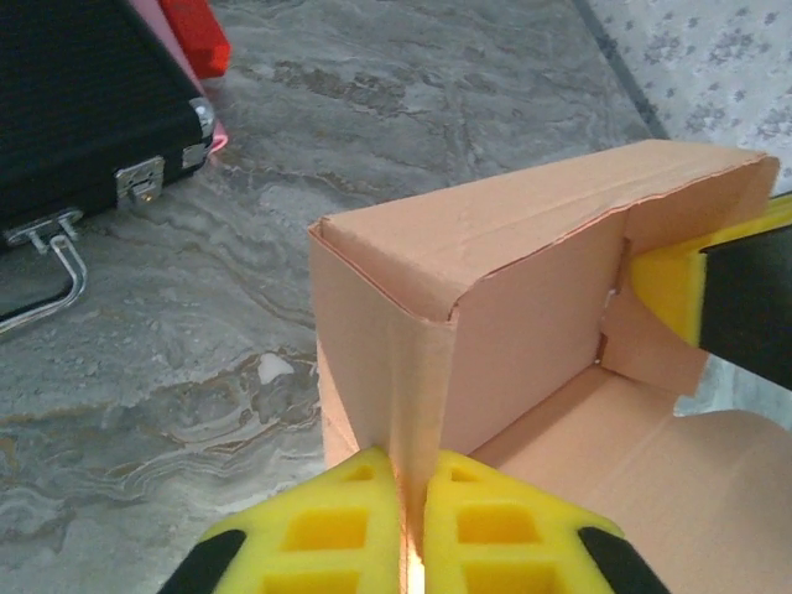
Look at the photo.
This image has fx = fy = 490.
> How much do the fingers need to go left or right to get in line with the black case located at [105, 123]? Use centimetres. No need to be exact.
15 cm left, approximately.
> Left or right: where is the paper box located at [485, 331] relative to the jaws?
From what I can see, right.
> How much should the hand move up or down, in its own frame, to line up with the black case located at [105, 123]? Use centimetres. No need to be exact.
Shift 5 cm up.
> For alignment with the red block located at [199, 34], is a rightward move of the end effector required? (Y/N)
N
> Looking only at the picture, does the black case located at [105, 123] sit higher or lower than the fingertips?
In the picture, the black case located at [105, 123] appears higher than the fingertips.
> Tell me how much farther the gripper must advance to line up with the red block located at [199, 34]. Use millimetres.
It's 301 mm.
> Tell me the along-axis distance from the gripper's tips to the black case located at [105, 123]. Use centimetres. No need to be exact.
Something like 18 cm.
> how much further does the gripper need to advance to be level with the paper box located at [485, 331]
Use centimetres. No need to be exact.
About 7 cm, forward only.
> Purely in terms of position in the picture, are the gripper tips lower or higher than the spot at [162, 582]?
In the picture, the gripper tips appear higher than the spot at [162, 582].
